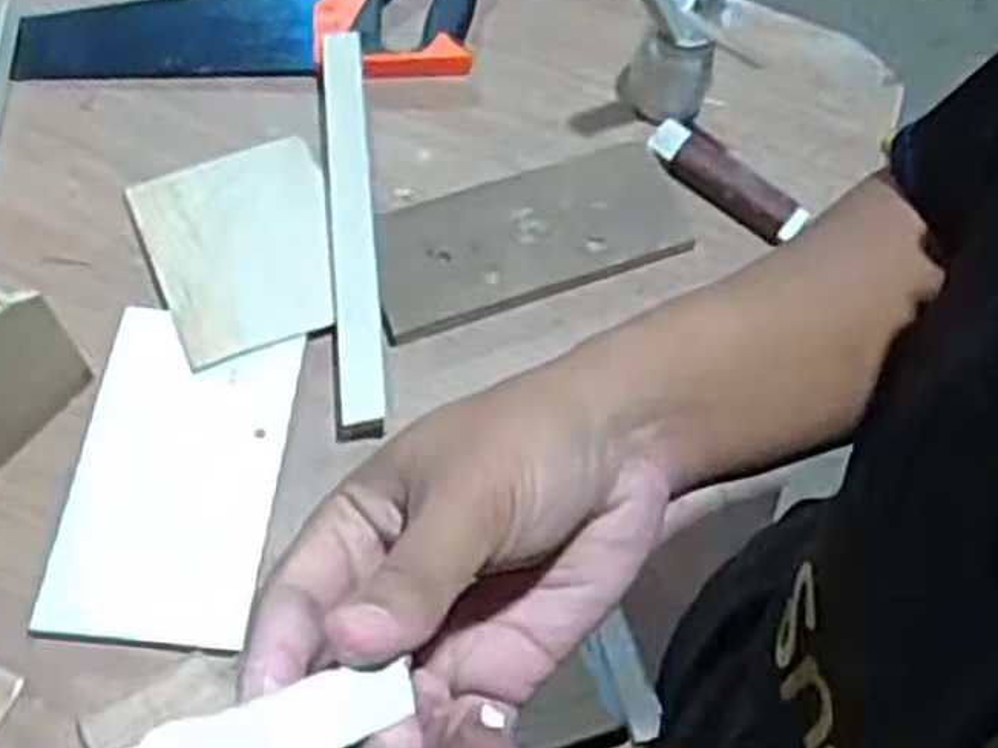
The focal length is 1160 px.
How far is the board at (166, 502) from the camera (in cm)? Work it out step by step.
Opposite edges: (166, 312), (95, 642)
Physical size ≈ 21.0 cm
Apparent size = √((166 - 95)² + (642 - 312)²) = 338 px
Distance = focal length · physical size / apparent size = 1160 · 21.0 / 338 = 72.1 cm
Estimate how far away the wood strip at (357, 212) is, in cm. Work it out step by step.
Opposite edges: (341, 32), (364, 438)
Physical size ≈ 28.3 cm
Apparent size = √((364 - 341)² + (438 - 32)²) = 407 px
Distance = focal length · physical size / apparent size = 1160 · 28.3 / 407 = 80.7 cm
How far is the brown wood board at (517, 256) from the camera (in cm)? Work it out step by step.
Opposite edges: (381, 292), (686, 195)
Physical size ≈ 23.1 cm
Apparent size = √((686 - 381)² + (292 - 195)²) = 320 px
Distance = focal length · physical size / apparent size = 1160 · 23.1 / 320 = 83.7 cm
